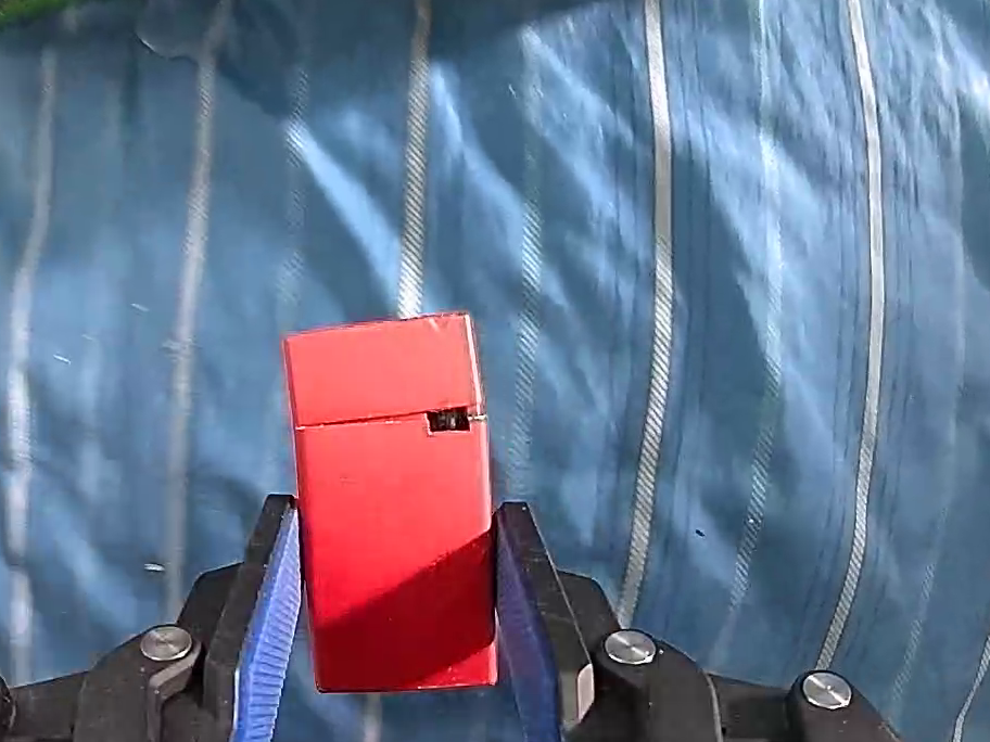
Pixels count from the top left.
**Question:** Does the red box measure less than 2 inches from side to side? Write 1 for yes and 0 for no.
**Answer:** 1

